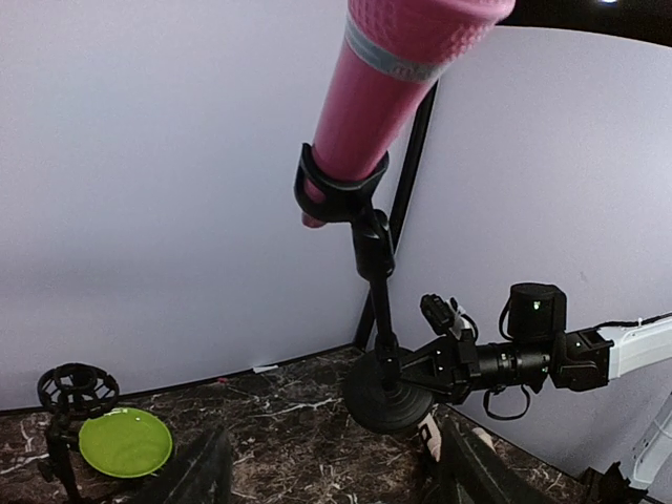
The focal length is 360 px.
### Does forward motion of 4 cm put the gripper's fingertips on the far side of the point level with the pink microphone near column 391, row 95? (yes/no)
No.

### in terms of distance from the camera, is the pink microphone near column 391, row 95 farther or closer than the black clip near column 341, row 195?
Closer.

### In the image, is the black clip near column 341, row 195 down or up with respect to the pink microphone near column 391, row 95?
Down.

